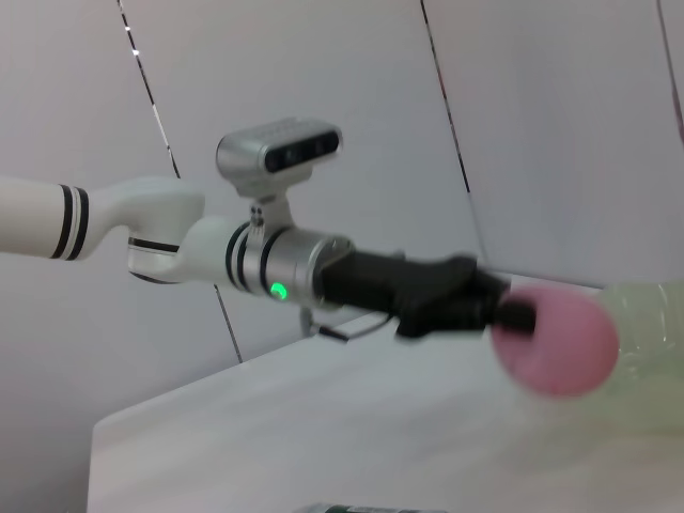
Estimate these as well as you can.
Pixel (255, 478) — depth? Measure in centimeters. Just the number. 55.1
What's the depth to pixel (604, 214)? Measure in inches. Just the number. 29.0
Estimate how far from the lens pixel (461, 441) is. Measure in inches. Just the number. 20.3
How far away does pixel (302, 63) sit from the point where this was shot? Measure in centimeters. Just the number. 88.6
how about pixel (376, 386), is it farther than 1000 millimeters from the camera No
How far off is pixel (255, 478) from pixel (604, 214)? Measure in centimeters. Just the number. 47.4
